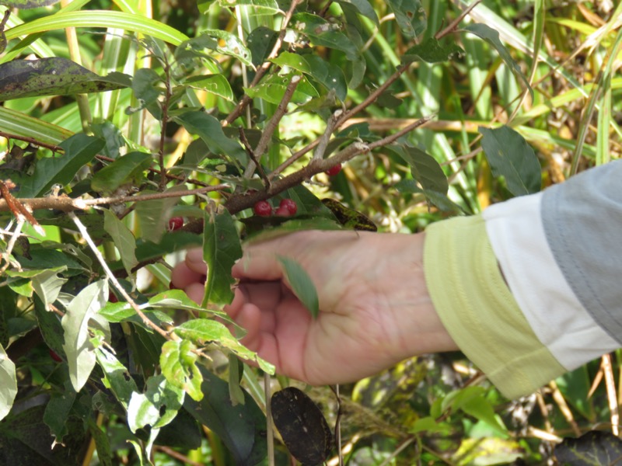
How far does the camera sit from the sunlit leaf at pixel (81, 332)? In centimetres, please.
56.7
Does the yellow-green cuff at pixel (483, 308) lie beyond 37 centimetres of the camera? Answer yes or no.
yes
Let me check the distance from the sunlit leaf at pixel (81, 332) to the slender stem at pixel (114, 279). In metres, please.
0.031
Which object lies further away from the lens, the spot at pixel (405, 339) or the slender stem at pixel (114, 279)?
spot at pixel (405, 339)
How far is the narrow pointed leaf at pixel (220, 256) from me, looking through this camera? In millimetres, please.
610
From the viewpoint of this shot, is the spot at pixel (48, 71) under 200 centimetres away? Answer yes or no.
yes
